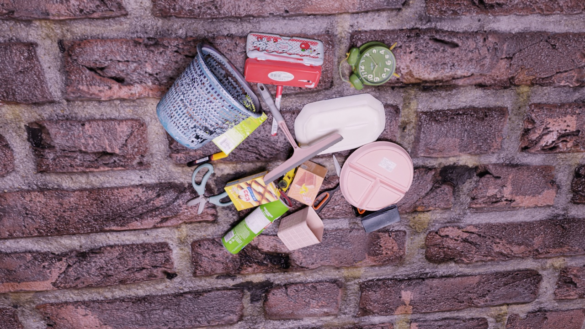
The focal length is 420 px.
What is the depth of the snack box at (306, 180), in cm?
120.8
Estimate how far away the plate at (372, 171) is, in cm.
124.9
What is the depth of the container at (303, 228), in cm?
127.1
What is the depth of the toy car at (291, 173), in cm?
120.7
